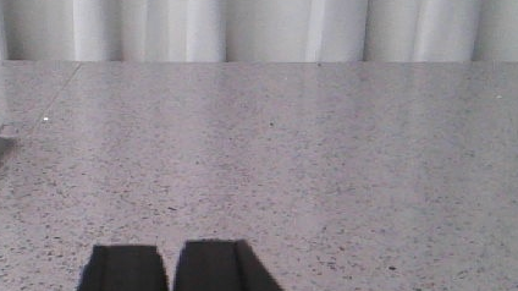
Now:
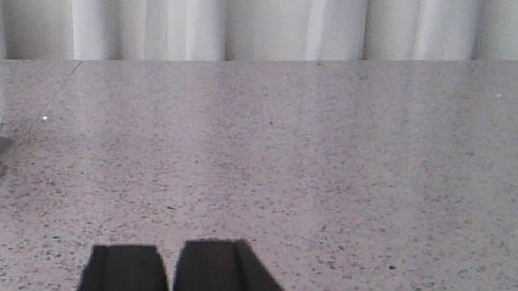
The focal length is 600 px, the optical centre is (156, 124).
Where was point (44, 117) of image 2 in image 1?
[45, 118]
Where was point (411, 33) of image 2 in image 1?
[411, 34]
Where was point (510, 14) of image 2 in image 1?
[510, 15]
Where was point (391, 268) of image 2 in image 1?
[391, 269]
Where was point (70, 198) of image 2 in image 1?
[71, 199]
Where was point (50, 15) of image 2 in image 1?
[51, 16]
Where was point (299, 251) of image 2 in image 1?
[300, 252]
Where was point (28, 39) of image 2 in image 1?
[29, 40]
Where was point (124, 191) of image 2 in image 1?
[125, 192]
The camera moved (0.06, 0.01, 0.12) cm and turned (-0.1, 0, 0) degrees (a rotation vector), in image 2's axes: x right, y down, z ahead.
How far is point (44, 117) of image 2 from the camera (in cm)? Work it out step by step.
Match in image 1: (45, 118)
Lens distortion: small
Corrected for the turn = (45, 118) rotated by (0.1, 0, 0) degrees = (45, 117)
Disparity in x = 45 - 44 = 1 px, too small to triangulate
Depth by eye ~ 53.7 cm
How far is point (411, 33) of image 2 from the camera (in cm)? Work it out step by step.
Match in image 1: (411, 34)
Lens distortion: small
Corrected for the turn = (411, 34) rotated by (0.1, 0, 0) degrees = (411, 33)
Disparity in x = 411 - 411 = 0 px, too small to triangulate
Depth by eye ~ 71.7 cm
